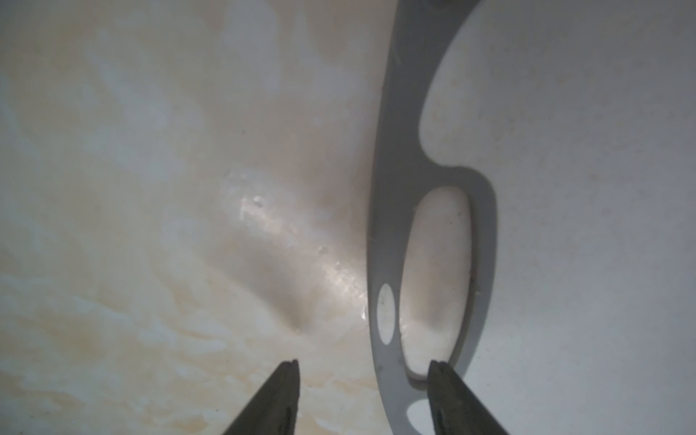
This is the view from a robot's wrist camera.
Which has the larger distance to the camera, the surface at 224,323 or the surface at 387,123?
the surface at 224,323

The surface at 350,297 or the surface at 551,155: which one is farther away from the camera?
the surface at 350,297

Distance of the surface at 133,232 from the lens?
83 mm

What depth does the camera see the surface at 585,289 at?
94 mm

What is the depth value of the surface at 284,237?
84 mm

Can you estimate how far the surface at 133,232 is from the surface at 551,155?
137 mm

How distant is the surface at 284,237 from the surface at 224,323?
48 mm

